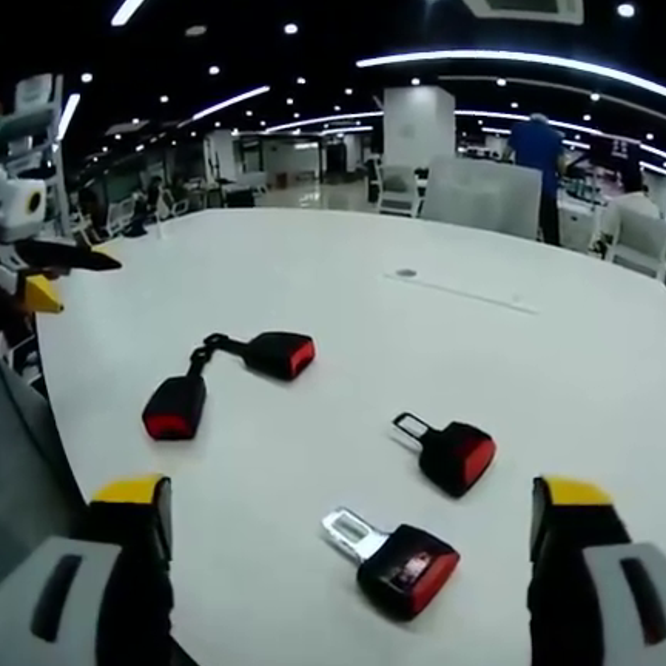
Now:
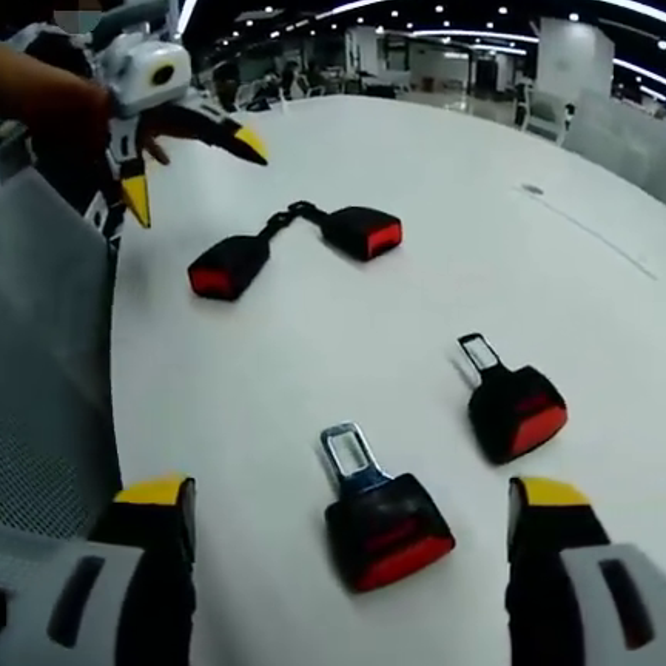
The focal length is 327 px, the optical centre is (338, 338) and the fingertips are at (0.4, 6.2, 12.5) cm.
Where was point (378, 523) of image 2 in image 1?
[401, 566]
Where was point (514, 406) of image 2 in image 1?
[454, 452]
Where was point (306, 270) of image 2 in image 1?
[241, 398]
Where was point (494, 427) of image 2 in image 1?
[444, 473]
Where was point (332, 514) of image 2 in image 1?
[360, 575]
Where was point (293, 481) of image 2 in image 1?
[310, 565]
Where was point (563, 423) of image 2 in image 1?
[494, 451]
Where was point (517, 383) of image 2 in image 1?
[449, 437]
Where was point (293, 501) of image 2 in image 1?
[316, 578]
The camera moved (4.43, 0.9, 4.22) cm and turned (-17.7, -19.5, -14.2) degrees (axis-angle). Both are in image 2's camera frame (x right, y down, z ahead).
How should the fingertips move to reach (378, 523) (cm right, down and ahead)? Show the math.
Same point in image 1: (401, 566)
Lens distortion: large, but it has little effect on this depth
With the camera's turn undone = (401, 566) rotated by (17.7, 19.5, 14.2) degrees = (462, 473)
Shift in x = 462 − 378 = 84 px
Pixels from centre = 462 − 338 = 124 px
Depth = (focal length × move right − pixels from centre × move ahead) ÷ shift = (327 × 4.43 − 124 × 4.22) ÷ 84 = (1448.61 − 523.28) ÷ 84 = 925.33 ÷ 84 = 11.0 cm
Right of the camera ≈ 1.5 cm
Down from the camera ≈ 7.1 cm
Offset = (right, down, depth) − fingertips = (1.5, 7.1, 11.0) − (0.4, 6.2, 12.5) = (1.1, 0.9, -1.5) cm
Is that point where the fingertips would close? yes
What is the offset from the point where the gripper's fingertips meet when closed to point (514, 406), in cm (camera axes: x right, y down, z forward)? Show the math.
Same point in image 1: (454, 452)
Lens distortion: too large to triangulate
Depth by eye ≈ 15.0 cm
Right of the camera ≈ 9.1 cm
Down from the camera ≈ 3.5 cm
Offset = (right, down, depth) − fingertips = (9.1, 3.5, 15.0) − (0.4, 6.2, 12.5) = (8.7, -2.7, 2.5) cm
Is that point where the fingertips would close? no
